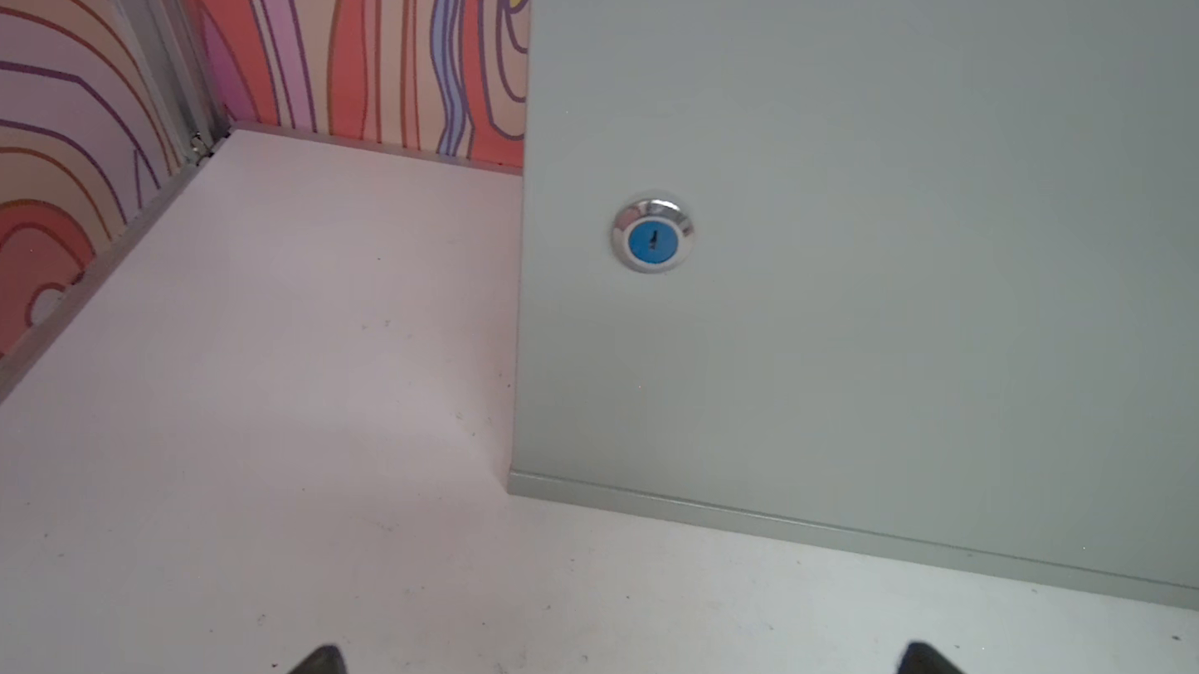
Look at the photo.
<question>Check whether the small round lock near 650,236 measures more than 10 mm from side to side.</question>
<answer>yes</answer>
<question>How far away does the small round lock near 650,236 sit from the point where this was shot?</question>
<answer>That's 197 mm.</answer>
